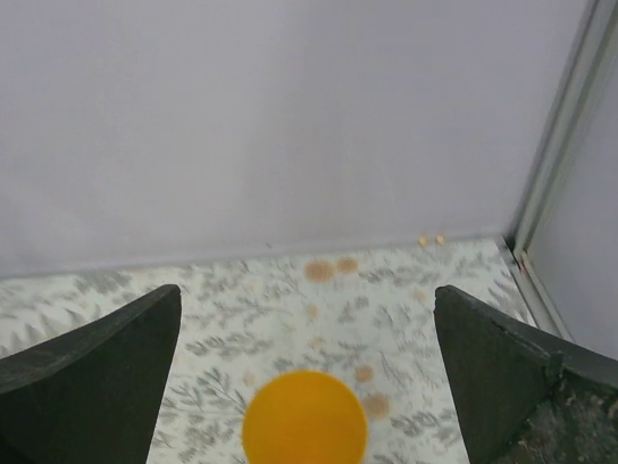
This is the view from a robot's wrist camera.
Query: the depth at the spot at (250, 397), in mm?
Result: 483 millimetres
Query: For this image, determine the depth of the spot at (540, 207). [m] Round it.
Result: 0.59 metres
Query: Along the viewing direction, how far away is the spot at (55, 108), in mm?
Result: 485 millimetres
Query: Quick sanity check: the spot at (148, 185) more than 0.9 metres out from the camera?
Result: no
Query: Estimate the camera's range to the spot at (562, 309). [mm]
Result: 566 millimetres
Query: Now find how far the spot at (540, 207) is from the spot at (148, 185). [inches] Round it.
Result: 20 inches
